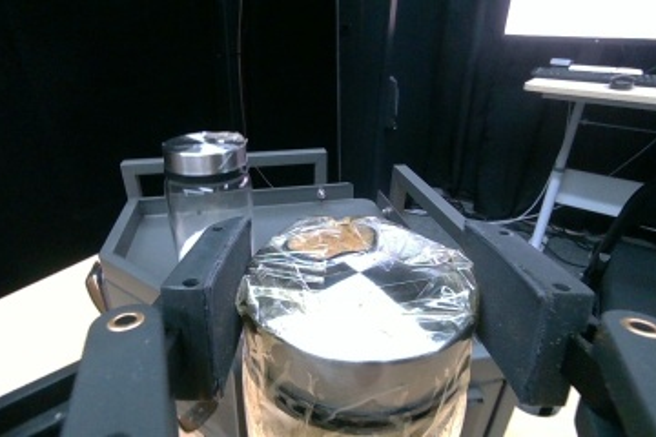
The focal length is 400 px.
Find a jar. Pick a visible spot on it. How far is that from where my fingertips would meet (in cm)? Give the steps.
Where the fingertips would meet: at (351, 241), depth ≈ 11.2 cm
Jar: at (203, 155), depth ≈ 25.6 cm
Ahead = object depth − fingertip depth = 25.6 − 11.2 = 14.4 cm
Right of the fingertips ≈ -8.4 cm
Down from the fingertips ≈ -4.7 cm
Distance = √(ahead² + right² + down²) = √(14.4² + (-8.4)² + (-4.7)²) = 17.3 cm
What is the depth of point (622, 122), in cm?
173.9
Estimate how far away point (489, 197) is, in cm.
225.0
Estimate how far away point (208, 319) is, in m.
0.07
